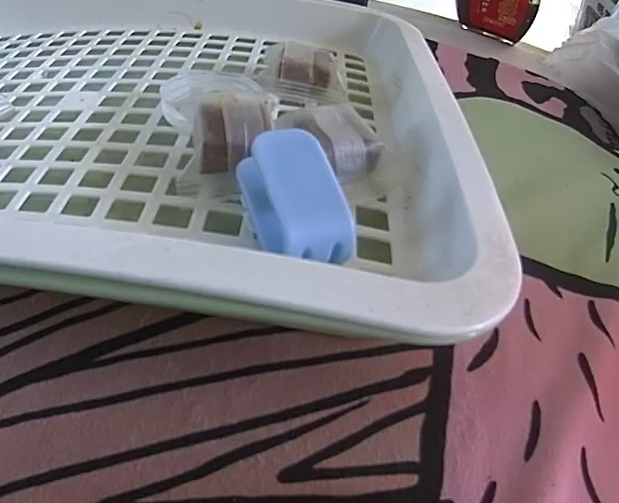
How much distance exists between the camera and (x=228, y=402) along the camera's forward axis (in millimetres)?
127

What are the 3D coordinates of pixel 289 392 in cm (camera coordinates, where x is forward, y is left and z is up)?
(13.2, 0.5, -3.7)

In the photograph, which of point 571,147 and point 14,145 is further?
point 571,147

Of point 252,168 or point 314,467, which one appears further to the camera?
point 252,168

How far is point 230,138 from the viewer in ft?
0.55

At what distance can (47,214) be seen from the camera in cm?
15.1

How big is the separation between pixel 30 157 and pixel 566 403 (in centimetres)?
20.6

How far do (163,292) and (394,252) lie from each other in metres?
0.08

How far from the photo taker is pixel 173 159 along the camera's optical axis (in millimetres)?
183

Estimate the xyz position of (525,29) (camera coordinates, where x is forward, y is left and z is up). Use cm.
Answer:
(44.8, -21.9, 22.3)

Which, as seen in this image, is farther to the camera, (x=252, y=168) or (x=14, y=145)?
(x=14, y=145)

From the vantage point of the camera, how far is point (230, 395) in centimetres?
12.9

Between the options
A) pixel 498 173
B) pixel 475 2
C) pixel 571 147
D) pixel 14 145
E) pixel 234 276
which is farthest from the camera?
pixel 475 2

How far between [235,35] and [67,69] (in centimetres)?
10.2

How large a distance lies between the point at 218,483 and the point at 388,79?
0.22m

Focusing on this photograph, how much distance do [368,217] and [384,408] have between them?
2.63 inches

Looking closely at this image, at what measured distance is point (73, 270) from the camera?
103 millimetres

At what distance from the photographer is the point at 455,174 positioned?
16.0cm

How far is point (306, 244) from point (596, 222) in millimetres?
170

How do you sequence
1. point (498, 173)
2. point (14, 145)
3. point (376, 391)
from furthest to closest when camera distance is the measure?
point (498, 173)
point (14, 145)
point (376, 391)

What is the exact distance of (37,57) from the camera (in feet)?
0.84

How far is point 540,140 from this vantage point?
0.28m

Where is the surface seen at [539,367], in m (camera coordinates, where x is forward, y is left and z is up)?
(0.155, -0.076, -0.033)
